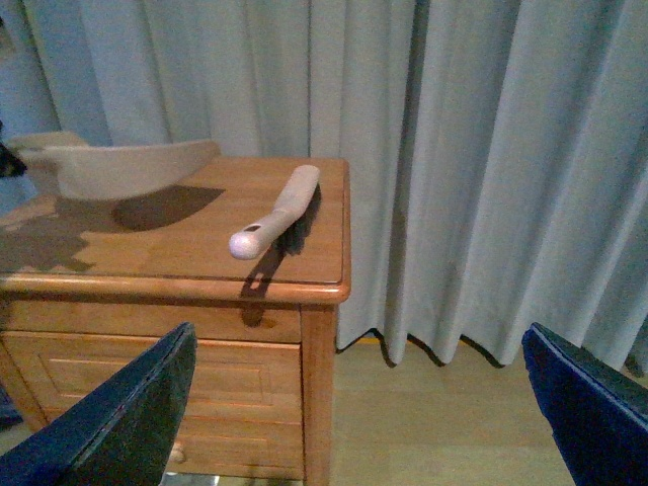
Q: How far from the camera would you say the brush at pixel <273, 215> is in cm? Just the number.
A: 40.5
Q: Range to the surface at <568, 379> in cm? Just the number.
A: 8.3
Q: Checking: how far is the surface at <568, 379> from the brush at pixel <273, 215> in cm? Just the number.
A: 34.3
Q: Is the surface at <645, 198> farther from the camera than the surface at <317, 192>, or is it the other way around?
A: surface at <645, 198>
Q: Tell me how far into the scene the surface at <466, 316> sits, measured from the camera. (in cm) Just the number.
A: 98.4
